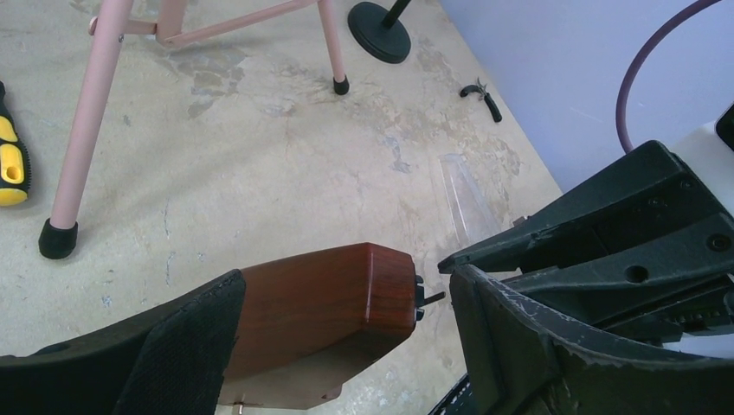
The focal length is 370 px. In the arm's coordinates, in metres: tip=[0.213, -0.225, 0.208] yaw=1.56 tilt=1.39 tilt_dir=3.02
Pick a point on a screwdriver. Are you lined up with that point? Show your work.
Screwdriver: at (14, 153)
Spot straight below the gripper: (345, 278)
Offset right in the picture ≈ -0.171 m
Offset up in the picture ≈ 0.105 m
Picture right, in the arm's axes = (cos(yaw), sin(yaw)) = (cos(1.56), sin(1.56)) = (0.011, 1.000)
Picture up, in the arm's axes = (-sin(yaw), cos(yaw)) = (-1.000, 0.011)
Move = offset right × picture right + offset up × picture up = -0.171 × (0.011, 1.000) + 0.105 × (-1.000, 0.011) = (-0.107, -0.170) m
New position = tip + move = (0.213, -0.225) + (-0.107, -0.170) = (0.106, -0.395) m
Length of the move = √((-0.107)² + (-0.170)²) = 0.201 m
Lined up (within 0.02 m)? 0.201 ≥ 0.02, so no
